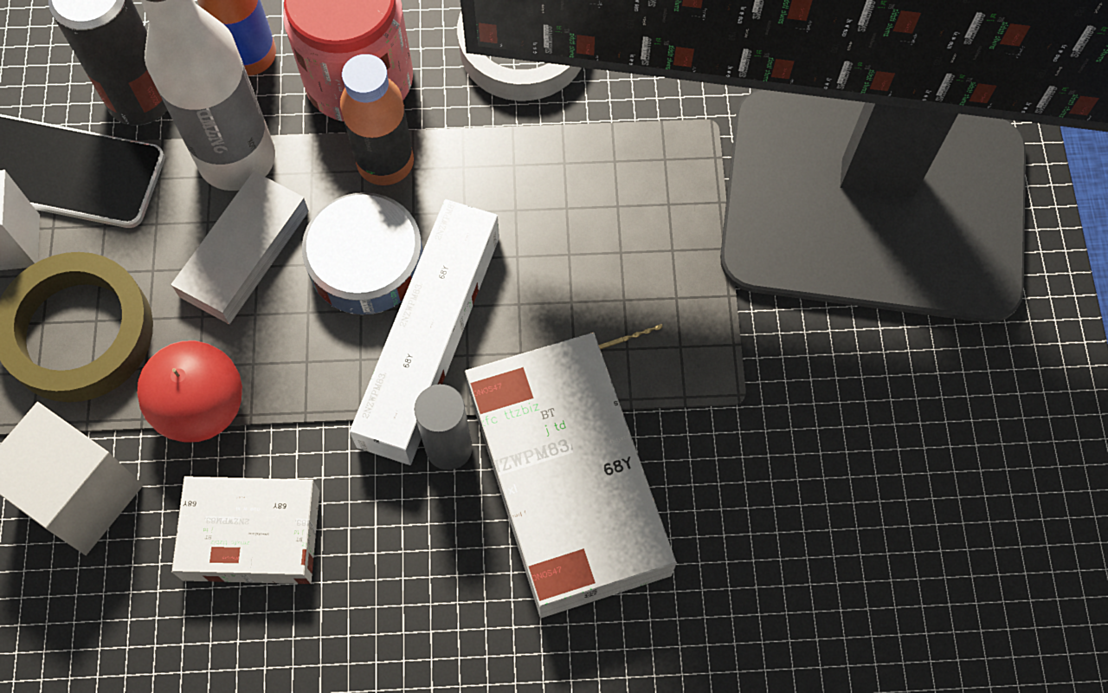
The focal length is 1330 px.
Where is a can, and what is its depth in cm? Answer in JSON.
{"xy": [362, 253], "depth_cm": 94.9}
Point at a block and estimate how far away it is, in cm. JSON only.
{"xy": [241, 247], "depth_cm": 96.5}
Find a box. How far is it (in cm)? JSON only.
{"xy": [569, 475], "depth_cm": 88.2}
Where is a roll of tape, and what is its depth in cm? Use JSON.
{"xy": [49, 283], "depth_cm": 96.2}
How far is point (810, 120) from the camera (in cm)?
101.7
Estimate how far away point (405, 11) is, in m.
1.069
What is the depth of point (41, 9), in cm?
107.0
